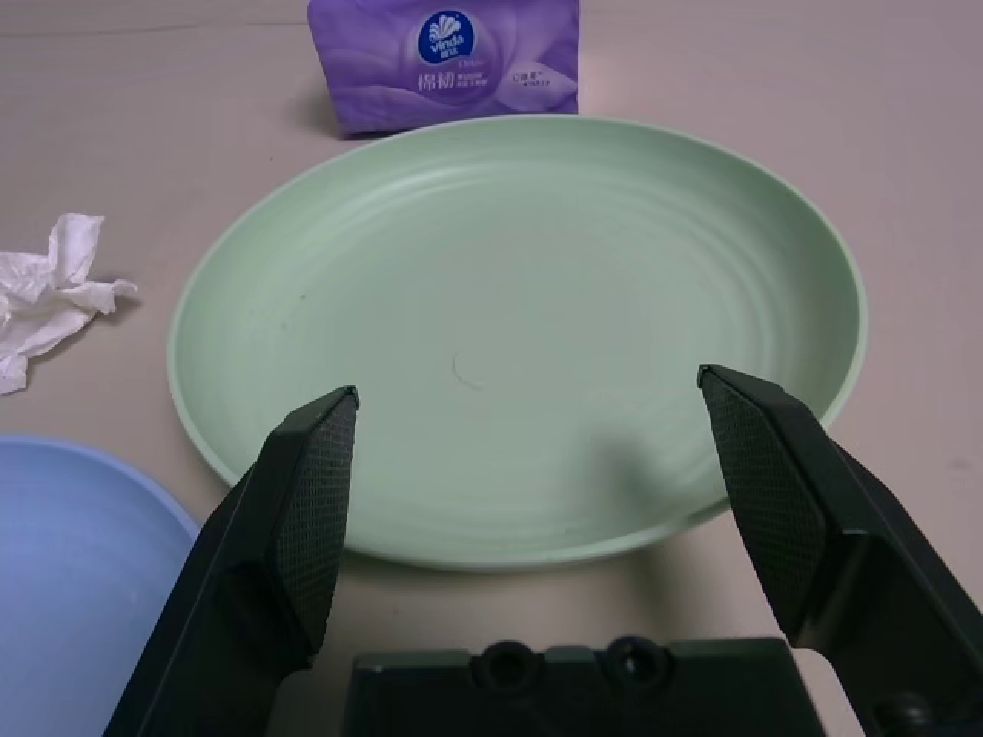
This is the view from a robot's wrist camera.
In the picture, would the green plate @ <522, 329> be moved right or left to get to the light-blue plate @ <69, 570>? left
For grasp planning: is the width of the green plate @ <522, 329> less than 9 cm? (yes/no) no
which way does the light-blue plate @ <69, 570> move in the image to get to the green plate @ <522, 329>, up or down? up
